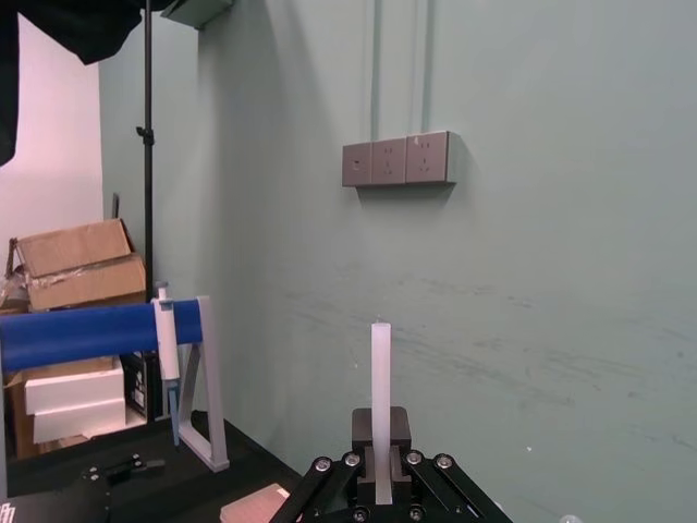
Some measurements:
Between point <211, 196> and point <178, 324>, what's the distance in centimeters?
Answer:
Roughly 83.1 cm.
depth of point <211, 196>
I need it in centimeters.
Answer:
Roughly 141.3 cm.
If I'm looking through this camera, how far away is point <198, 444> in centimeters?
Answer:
Roughly 73.6 cm.
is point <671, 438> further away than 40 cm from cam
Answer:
Yes.
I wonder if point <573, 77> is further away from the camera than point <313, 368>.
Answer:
No.
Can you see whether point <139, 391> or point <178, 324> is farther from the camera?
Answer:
Point <139, 391>.
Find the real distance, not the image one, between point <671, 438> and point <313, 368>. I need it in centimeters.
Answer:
Roughly 73.9 cm.
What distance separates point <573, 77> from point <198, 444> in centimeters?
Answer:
Roughly 83.1 cm.
